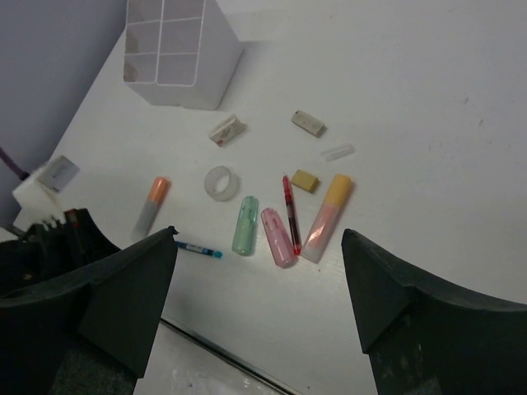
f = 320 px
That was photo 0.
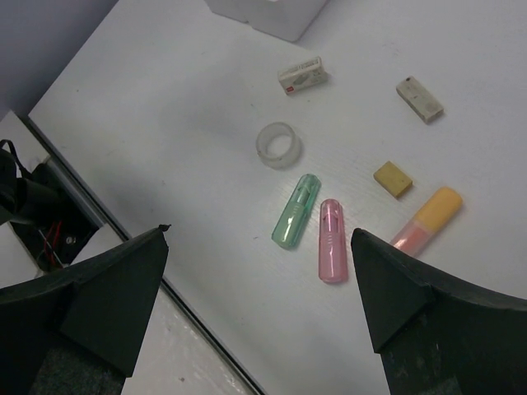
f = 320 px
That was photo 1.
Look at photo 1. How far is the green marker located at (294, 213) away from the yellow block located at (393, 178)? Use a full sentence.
A string stretched from the green marker located at (294, 213) to the yellow block located at (393, 178) would measure 10.6 centimeters.
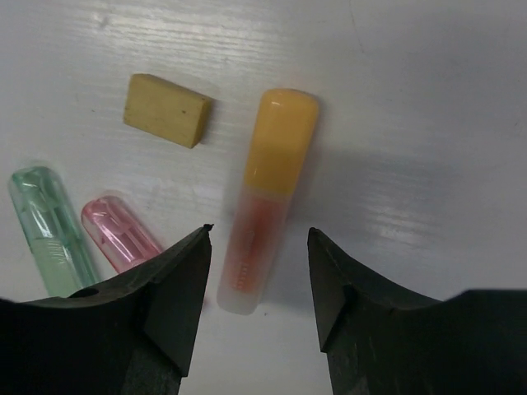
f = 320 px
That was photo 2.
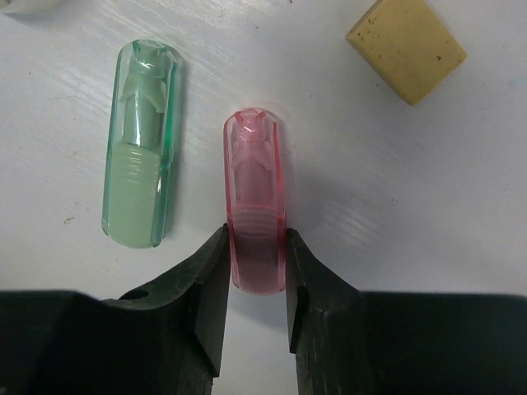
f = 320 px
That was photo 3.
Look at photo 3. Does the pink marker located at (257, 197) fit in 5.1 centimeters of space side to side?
yes
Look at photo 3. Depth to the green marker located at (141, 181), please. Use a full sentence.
The green marker located at (141, 181) is at a depth of 12.7 centimeters.
